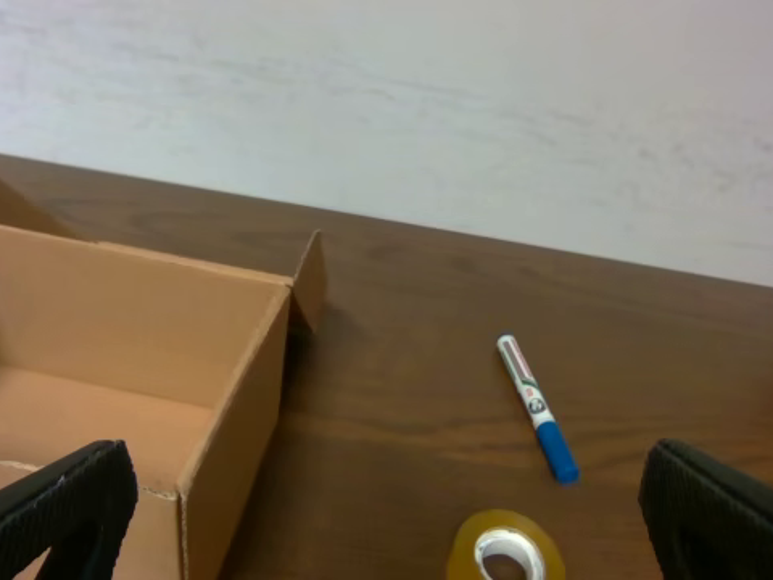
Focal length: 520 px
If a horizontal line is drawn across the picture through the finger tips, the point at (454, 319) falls above it.
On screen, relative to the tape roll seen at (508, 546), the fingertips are higher.
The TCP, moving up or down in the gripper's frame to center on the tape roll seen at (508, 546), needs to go 0.16 meters down.
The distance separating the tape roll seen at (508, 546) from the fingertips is 0.21 meters.
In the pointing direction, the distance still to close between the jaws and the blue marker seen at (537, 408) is 0.22 meters.
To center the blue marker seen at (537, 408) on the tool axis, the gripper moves 0.11 meters to the right and 0.15 meters down.
